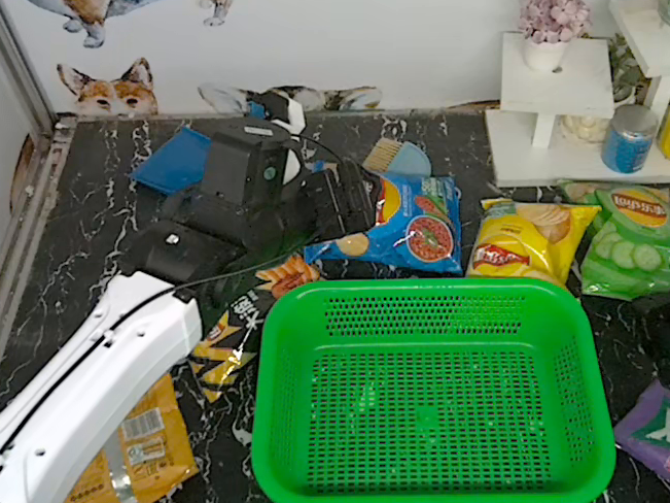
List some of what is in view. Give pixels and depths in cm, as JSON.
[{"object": "blue glitter can", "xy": [629, 138], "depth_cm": 109.7}, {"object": "pink flower in white pot", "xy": [552, 12], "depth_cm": 99.8}, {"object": "white tiered display shelf", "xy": [641, 101], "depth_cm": 114.5}]
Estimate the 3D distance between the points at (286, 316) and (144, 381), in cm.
40.5
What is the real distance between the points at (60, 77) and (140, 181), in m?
0.230
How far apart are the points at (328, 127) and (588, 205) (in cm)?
43.0
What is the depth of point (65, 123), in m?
1.259
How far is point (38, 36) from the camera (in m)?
1.143
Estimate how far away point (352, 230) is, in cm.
71.6
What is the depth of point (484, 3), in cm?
112.1
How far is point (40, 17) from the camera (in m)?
1.121
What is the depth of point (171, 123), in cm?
125.1
